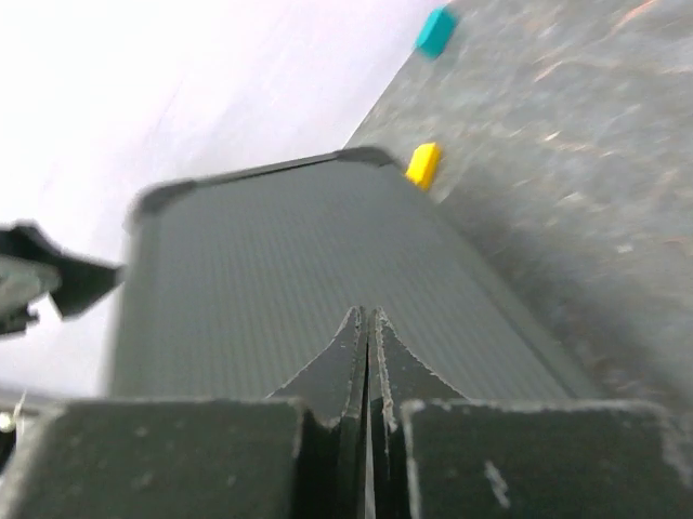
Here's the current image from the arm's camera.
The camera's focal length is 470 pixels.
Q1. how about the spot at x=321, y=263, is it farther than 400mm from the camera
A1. nope

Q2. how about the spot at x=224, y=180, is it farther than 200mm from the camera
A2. yep

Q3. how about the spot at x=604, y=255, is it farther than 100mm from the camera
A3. yep

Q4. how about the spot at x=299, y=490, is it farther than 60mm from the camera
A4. nope

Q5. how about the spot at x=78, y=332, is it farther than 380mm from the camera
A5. yep

